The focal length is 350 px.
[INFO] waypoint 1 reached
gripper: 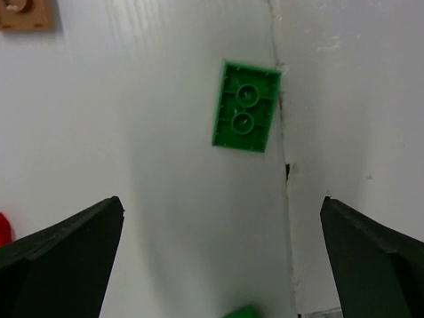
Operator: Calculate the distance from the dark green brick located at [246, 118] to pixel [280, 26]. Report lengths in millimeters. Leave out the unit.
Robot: 55
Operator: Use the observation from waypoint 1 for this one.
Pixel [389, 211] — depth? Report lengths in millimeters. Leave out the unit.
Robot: 238
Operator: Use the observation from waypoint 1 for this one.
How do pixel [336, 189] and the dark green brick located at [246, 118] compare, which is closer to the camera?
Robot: dark green brick located at [246, 118]
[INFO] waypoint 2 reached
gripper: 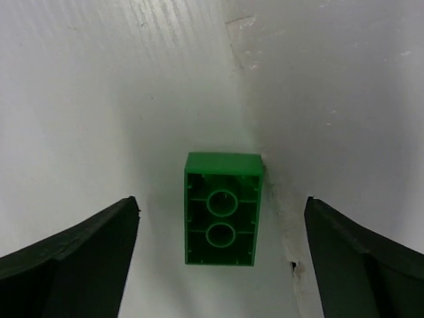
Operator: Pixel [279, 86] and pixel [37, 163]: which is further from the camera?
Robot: pixel [37, 163]
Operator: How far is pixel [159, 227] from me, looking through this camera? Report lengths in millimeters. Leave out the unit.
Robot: 175
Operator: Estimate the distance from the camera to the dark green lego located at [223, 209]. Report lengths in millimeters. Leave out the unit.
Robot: 148
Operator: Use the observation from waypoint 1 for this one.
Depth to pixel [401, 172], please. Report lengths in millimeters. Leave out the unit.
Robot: 228
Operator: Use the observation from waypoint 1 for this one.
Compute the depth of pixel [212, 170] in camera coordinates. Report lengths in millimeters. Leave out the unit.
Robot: 228
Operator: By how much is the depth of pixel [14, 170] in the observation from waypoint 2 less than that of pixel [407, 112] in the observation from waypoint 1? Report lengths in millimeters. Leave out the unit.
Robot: 49
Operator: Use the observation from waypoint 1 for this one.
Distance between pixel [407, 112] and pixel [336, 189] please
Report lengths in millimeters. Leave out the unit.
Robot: 67
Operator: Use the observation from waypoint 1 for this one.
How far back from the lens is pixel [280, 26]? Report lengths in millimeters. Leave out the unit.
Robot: 197
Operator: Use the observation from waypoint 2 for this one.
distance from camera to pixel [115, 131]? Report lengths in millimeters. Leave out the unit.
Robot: 156
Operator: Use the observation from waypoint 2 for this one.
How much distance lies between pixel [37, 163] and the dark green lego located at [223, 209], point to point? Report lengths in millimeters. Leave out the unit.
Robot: 88
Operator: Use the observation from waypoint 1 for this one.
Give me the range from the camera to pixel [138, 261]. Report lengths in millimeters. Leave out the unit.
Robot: 250
